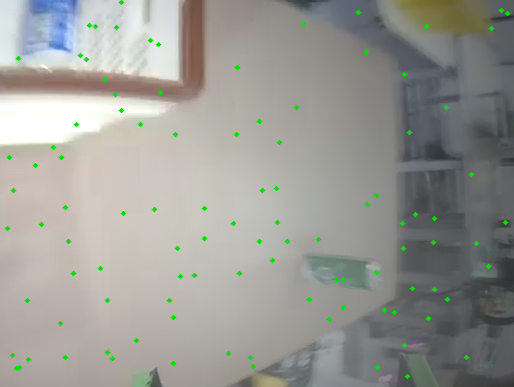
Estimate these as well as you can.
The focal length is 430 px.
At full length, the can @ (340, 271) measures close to 13.6 centimetres.
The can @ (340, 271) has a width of 4.8 centimetres.
